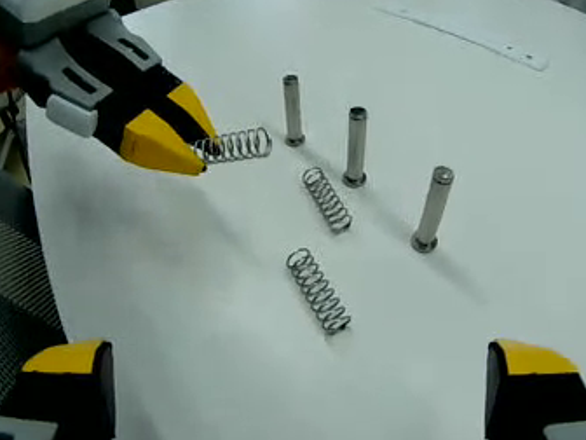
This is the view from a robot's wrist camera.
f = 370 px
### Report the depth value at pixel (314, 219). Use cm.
24.9 centimetres.

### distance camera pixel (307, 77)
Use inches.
15.2 inches.

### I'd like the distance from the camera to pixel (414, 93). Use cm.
35.2 centimetres.

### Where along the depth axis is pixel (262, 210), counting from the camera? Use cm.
25.8 centimetres.

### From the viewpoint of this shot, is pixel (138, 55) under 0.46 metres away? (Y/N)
Y.

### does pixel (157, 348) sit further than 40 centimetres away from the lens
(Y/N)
N.

